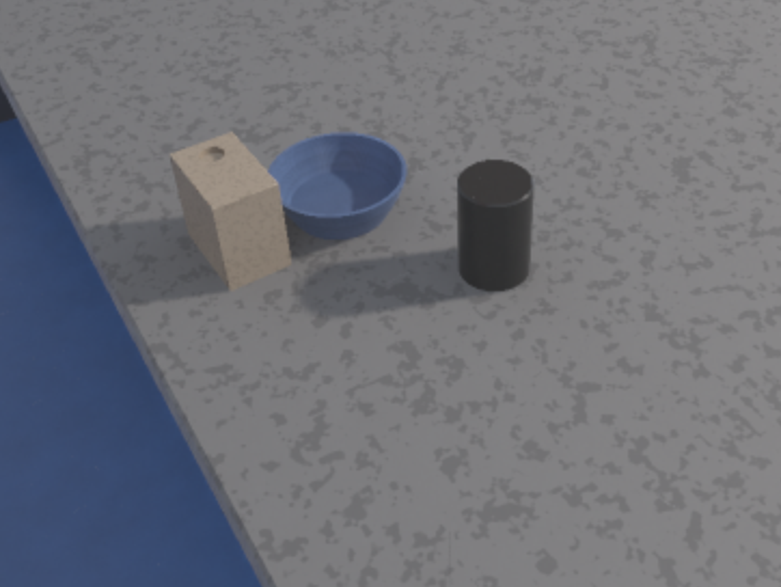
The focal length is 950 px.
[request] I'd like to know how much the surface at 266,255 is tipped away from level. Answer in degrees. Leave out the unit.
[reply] 90
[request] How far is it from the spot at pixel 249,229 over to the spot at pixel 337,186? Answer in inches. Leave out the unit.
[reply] 3.6
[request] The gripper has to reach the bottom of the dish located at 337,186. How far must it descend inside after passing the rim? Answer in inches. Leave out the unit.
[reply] 0.9
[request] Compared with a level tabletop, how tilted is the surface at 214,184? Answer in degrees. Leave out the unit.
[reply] 0
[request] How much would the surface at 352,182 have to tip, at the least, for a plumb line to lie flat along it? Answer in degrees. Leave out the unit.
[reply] 89
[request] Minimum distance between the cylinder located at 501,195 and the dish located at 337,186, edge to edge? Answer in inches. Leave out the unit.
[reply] 1.8
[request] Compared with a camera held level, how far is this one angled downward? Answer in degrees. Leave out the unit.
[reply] 44
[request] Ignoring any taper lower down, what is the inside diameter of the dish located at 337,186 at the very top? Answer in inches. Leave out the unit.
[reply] 3.1
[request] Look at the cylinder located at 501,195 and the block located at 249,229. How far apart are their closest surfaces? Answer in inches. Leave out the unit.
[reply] 3.8
